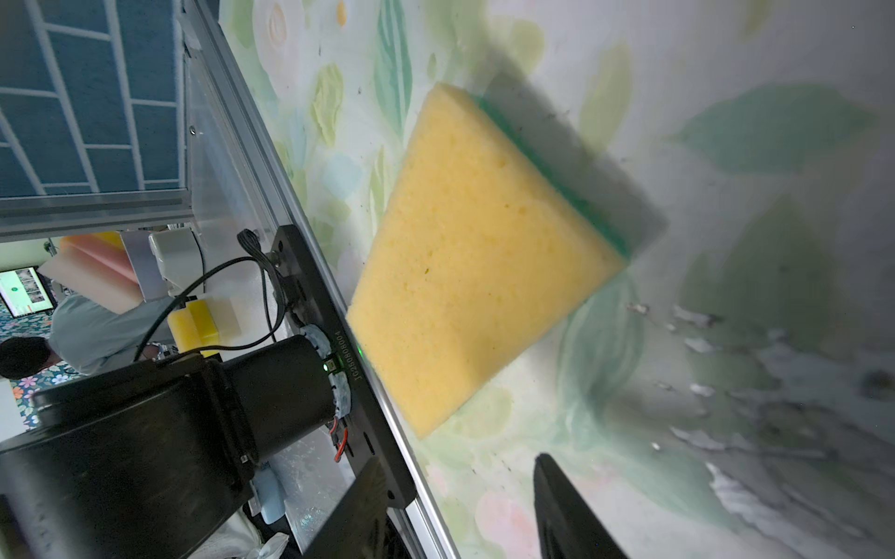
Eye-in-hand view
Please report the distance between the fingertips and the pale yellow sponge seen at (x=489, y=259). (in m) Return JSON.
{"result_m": 0.061}
